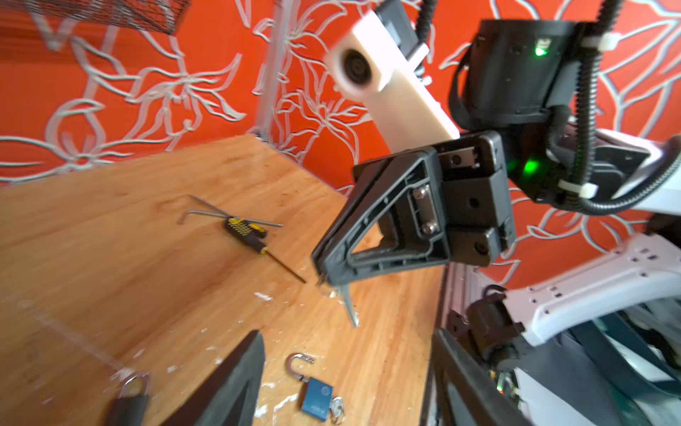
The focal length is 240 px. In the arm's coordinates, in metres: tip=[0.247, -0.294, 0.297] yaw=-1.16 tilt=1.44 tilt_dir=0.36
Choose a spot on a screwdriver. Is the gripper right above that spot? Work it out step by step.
Screwdriver: pixel (237, 227)
Where the gripper would land: below the picture
Error right in the picture ≈ -0.121 m
Error up in the picture ≈ 0.306 m
Picture right, in the arm's axes = (cos(yaw), sin(yaw)) = (cos(-1.16), sin(-1.16)) = (0.399, -0.917)
Picture up, in the arm's axes = (-sin(yaw), cos(yaw)) = (0.917, 0.399)
Move = error right × picture right + error up × picture up = -0.121 × (0.399, -0.917) + 0.306 × (0.917, 0.399) = (0.232, 0.233) m
Goal = tip + move = (0.247, -0.294) + (0.232, 0.233) = (0.479, -0.061) m
Distance to move = √(0.232² + 0.233²) = 0.329 m
Lined up (within 0.02 m)? 0.329 ≥ 0.02, so no
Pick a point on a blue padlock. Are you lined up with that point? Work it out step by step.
Blue padlock: pixel (320, 391)
Where the gripper would land: below the picture
Error right in the picture ≈ 0.067 m
Error up in the picture ≈ 0.083 m
Picture right, in the arm's axes = (cos(yaw), sin(yaw)) = (cos(-1.16), sin(-1.16)) = (0.399, -0.917)
Picture up, in the arm's axes = (-sin(yaw), cos(yaw)) = (0.917, 0.399)
Move = error right × picture right + error up × picture up = 0.067 × (0.399, -0.917) + 0.083 × (0.917, 0.399) = (0.103, -0.028) m
Goal = tip + move = (0.247, -0.294) + (0.103, -0.028) = (0.350, -0.322) m
Distance to move = √(0.103² + (-0.028)²) = 0.107 m
Lined up (within 0.02 m)? 0.107 ≥ 0.02, so no
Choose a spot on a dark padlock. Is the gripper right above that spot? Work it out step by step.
Dark padlock: pixel (128, 405)
Where the gripper would land: below the picture
Error right in the picture ≈ -0.137 m
Error up in the picture ≈ 0.048 m
Picture right, in the arm's axes = (cos(yaw), sin(yaw)) = (cos(-1.16), sin(-1.16)) = (0.399, -0.917)
Picture up, in the arm's axes = (-sin(yaw), cos(yaw)) = (0.917, 0.399)
Move = error right × picture right + error up × picture up = -0.137 × (0.399, -0.917) + 0.048 × (0.917, 0.399) = (-0.011, 0.145) m
Goal = tip + move = (0.247, -0.294) + (-0.011, 0.145) = (0.236, -0.149) m
Distance to move = √((-0.011)² + 0.145²) = 0.145 m
Lined up (within 0.02 m)? 0.145 ≥ 0.02, so no
